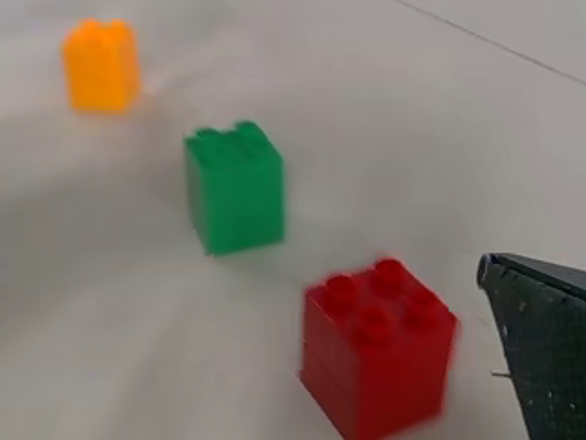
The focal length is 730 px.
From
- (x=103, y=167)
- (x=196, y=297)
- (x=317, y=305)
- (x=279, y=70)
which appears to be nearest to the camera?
(x=317, y=305)

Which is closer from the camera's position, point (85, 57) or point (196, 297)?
point (196, 297)

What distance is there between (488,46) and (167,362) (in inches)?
12.20

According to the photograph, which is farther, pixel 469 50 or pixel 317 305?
pixel 469 50

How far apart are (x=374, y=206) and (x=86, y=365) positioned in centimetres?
13.7

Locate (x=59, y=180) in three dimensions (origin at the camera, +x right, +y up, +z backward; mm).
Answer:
(-108, 18, -324)

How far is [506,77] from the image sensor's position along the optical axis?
1.349ft

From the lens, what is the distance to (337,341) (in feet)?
0.64

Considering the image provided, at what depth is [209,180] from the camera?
0.849 ft

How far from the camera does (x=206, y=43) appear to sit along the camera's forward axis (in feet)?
1.51

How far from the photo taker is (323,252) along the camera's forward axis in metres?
0.28

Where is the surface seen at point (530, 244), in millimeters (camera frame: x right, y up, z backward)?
(88, -9, -282)

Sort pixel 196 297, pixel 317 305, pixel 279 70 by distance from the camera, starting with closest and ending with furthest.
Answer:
pixel 317 305, pixel 196 297, pixel 279 70

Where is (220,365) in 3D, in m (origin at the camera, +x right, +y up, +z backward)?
(-0.023, -0.046, -0.229)

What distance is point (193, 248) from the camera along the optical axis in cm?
28.2

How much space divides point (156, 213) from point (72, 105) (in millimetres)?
117

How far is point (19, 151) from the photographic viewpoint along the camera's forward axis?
13.68 inches

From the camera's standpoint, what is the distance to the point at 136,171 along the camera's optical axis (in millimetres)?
330

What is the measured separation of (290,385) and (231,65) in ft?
0.84

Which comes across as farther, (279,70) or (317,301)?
(279,70)

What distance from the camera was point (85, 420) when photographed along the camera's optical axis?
209mm

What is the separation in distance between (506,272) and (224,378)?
5.44 inches

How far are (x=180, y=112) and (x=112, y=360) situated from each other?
0.18m
